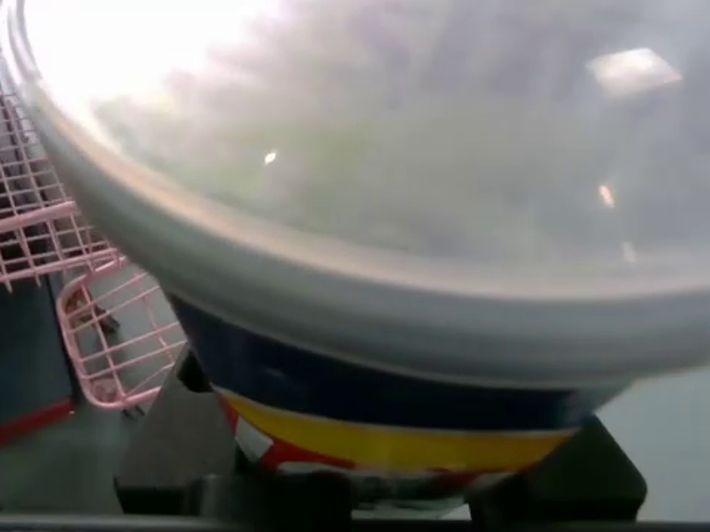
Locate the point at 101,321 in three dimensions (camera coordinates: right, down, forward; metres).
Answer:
(-0.537, 0.118, 0.977)

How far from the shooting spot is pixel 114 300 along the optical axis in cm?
102.5

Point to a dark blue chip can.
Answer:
[401,222]

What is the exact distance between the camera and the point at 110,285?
40.78 inches

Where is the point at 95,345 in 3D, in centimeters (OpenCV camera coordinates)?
(-53.2, 16.3, 94.5)

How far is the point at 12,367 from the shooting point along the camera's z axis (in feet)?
2.82

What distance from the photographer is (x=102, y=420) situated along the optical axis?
0.95 metres

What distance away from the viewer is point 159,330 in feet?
3.25

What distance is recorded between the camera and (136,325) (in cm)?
99.5

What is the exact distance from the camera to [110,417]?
960 millimetres

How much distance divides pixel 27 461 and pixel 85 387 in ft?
0.69

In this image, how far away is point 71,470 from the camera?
35.81 inches
